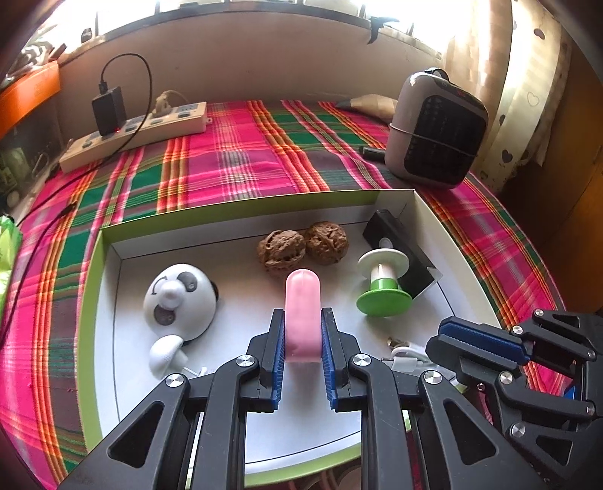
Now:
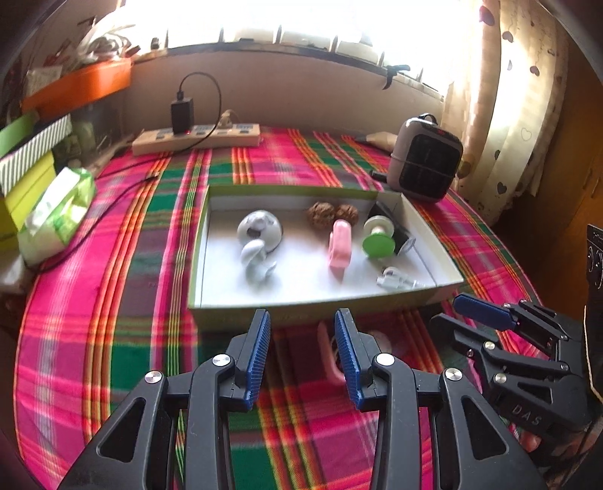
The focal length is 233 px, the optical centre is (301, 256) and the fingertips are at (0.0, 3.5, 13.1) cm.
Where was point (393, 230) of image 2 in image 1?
[407, 266]
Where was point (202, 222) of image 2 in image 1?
[95, 294]
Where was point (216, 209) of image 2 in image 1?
[127, 257]
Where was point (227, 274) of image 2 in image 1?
[143, 381]
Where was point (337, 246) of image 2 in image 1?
[295, 331]
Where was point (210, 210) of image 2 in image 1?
[117, 262]
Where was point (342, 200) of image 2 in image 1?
[319, 213]
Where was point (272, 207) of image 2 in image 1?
[205, 241]
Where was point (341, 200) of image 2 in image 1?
[318, 213]
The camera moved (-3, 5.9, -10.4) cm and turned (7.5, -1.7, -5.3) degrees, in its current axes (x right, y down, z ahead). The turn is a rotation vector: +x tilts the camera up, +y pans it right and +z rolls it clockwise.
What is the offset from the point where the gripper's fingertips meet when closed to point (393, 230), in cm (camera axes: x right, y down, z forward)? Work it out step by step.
Match in image 1: (407, 266)
Lens distortion: small
Corrected for the turn = (407, 266) rotated by (-7.5, 1.7, 5.3) degrees = (415, 308)
Shift in y = 308 - 230 = 78 px
Pixels from centre = 308 - 256 = 52 px
Depth = (focal length * move down - pixels from centre * move ahead) / shift = (233 * 5.9 - 52 * (-10.4)) / 78 = (1374.7 - (-540.8)) / 78 = 1915.5 / 78 = 24.6 cm
Right of the camera ~ 10.3 cm
Down from the camera ~ -2.9 cm
Offset = (right, down, depth) - fingertips = (10.3, -2.9, 24.6) - (0.0, 3.5, 13.1) = (10.3, -6.4, 11.5) cm
Between the fingers? no
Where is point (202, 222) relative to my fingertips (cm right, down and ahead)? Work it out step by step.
Match in image 1: (95, 294)
Lens distortion: too large to triangulate
Estimated depth ~ 19.2 cm
Right of the camera ~ -8.8 cm
Down from the camera ~ -3.0 cm
Offset = (right, down, depth) - fingertips = (-8.8, -3.0, 19.2) - (0.0, 3.5, 13.1) = (-8.8, -6.5, 6.1) cm
Between the fingers? no
